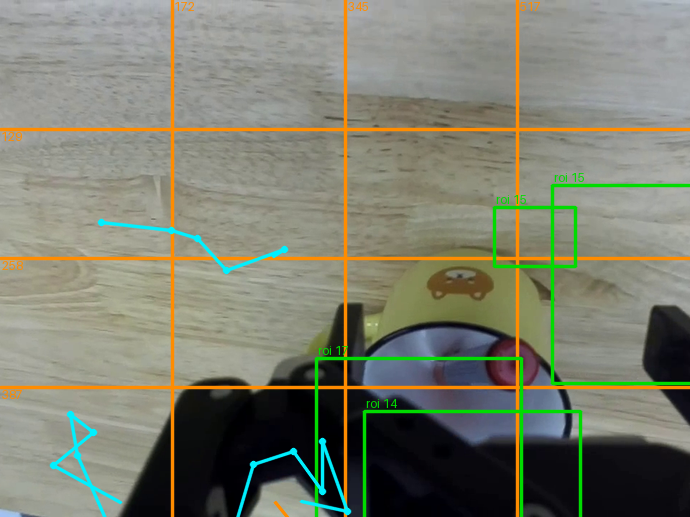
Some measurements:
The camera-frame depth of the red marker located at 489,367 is 0.186 m.
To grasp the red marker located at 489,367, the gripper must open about 0.016 m.
